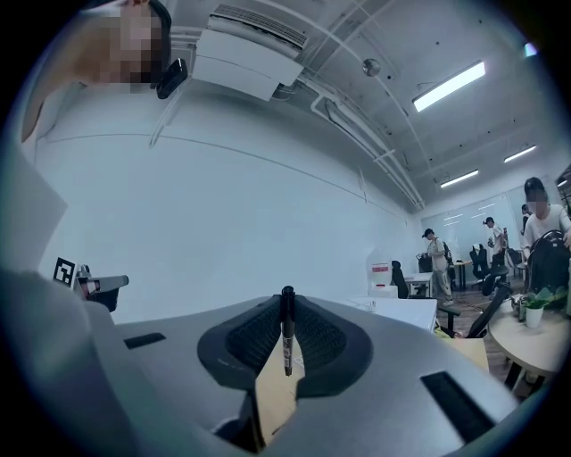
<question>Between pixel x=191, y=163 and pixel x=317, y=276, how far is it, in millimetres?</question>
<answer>1345 millimetres</answer>
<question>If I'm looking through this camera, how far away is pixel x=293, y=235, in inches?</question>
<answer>43.3 inches</answer>
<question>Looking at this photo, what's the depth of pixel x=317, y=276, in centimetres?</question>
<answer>113.9 centimetres</answer>
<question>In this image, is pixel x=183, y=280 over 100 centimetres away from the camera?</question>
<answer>no</answer>
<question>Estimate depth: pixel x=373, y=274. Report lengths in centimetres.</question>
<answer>149.7 centimetres</answer>
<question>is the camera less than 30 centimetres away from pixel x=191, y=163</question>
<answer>no</answer>
